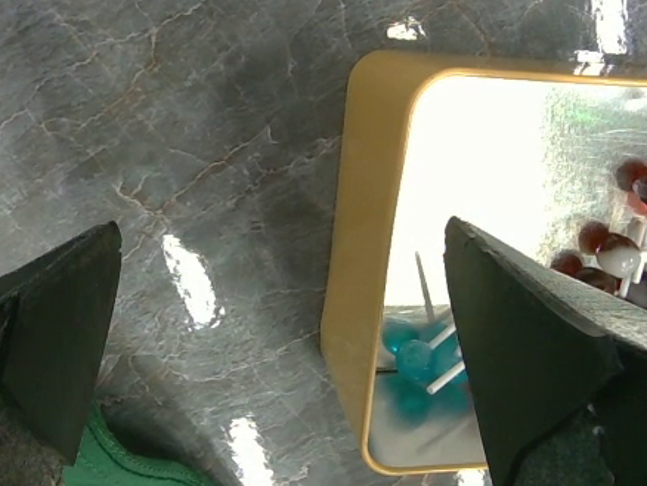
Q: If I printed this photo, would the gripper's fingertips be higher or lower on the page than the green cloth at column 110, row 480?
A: Higher.
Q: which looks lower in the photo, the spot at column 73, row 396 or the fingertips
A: The spot at column 73, row 396.
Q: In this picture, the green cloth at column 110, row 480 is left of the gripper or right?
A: Left.
